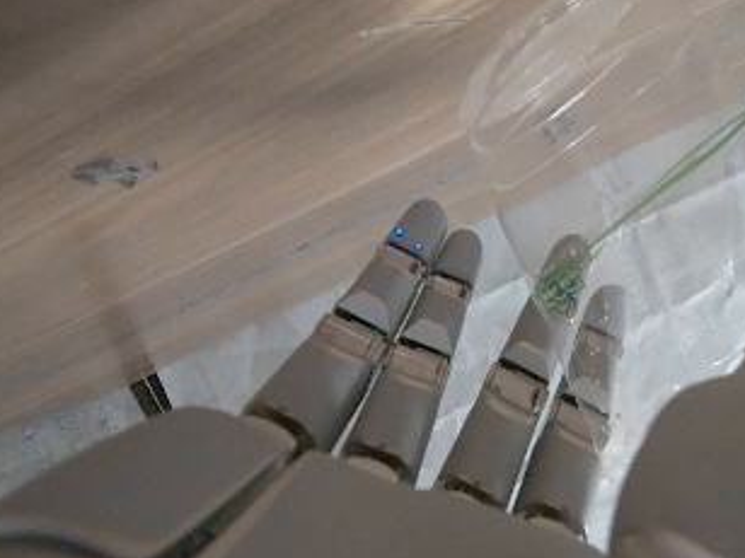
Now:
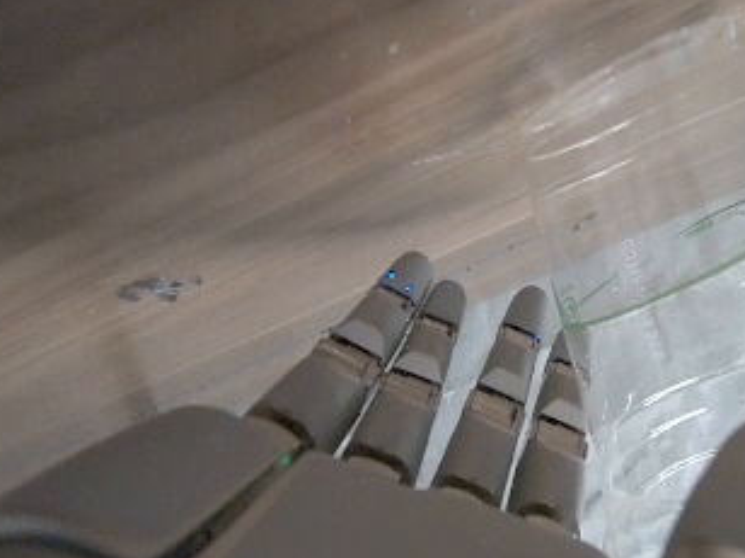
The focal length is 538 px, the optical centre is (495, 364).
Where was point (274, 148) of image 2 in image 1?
[209, 0]
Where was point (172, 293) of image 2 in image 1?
[131, 180]
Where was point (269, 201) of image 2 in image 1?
[215, 70]
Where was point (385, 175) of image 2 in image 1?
[333, 47]
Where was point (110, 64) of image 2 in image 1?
out of view
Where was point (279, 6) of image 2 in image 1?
out of view
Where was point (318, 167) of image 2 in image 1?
[259, 30]
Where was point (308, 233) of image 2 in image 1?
[262, 116]
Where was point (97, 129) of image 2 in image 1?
out of view
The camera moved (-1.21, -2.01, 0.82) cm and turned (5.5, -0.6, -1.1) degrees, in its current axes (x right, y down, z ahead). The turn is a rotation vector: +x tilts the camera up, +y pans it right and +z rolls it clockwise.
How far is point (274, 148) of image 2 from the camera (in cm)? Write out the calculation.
Match in image 1: (209, 0)
Lens distortion: small, but non-square pixels can throw off triangulation
Estimated depth: about 11.9 cm
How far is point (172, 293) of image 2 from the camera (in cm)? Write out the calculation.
Match in image 1: (131, 180)
Lens distortion: small, but non-square pixels can throw off triangulation
Estimated depth: about 17.9 cm
